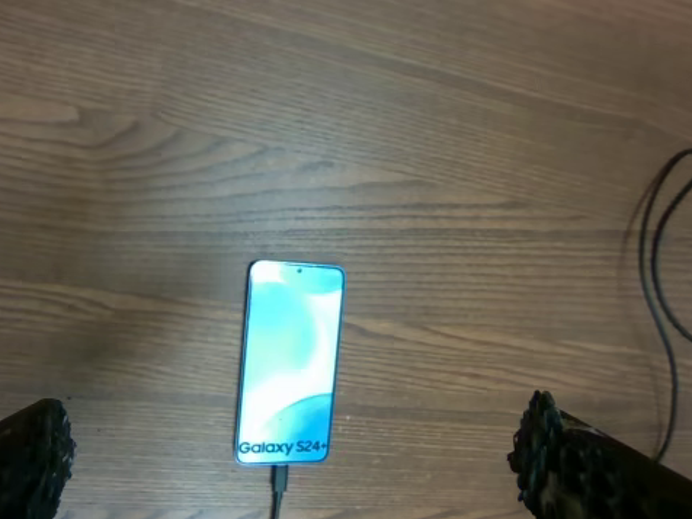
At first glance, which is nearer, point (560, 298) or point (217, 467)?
point (217, 467)

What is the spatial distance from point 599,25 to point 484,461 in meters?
0.416

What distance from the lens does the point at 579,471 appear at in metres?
0.084

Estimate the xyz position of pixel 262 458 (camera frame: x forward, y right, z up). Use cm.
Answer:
(36.1, -6.5, -15.4)

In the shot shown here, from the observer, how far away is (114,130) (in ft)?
1.037

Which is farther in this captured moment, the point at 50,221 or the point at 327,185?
the point at 327,185

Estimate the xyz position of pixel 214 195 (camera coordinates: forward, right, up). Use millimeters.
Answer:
(343, -98, 47)

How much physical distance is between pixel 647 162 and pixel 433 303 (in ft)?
0.874

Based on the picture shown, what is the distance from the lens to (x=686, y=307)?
520mm

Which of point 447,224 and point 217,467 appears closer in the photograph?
point 217,467

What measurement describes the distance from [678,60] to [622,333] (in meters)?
0.274

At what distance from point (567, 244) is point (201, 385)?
352 millimetres

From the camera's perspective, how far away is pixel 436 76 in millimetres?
401

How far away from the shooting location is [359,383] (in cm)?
39.5

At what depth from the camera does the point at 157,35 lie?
322 mm

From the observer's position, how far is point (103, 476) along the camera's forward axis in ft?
1.076

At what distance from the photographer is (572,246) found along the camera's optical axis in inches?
18.18

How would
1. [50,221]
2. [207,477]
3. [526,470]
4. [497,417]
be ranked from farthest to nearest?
[497,417]
[207,477]
[50,221]
[526,470]

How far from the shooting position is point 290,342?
36.3 cm

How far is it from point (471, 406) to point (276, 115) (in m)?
0.302

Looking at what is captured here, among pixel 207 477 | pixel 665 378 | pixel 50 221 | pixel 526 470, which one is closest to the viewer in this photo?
pixel 526 470

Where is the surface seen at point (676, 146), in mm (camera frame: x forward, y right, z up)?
(500, 328, 113)

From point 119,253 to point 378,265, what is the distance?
20.0cm
